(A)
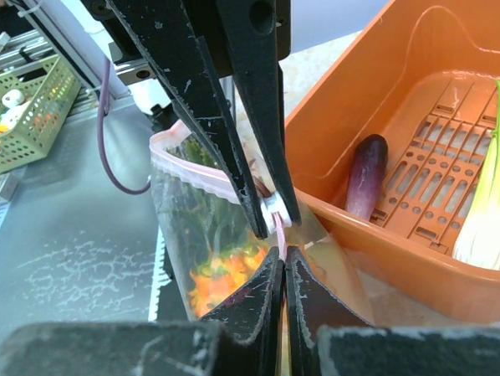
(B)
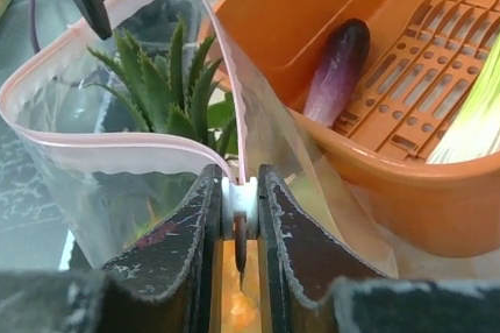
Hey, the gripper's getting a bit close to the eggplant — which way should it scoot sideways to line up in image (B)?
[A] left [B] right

B

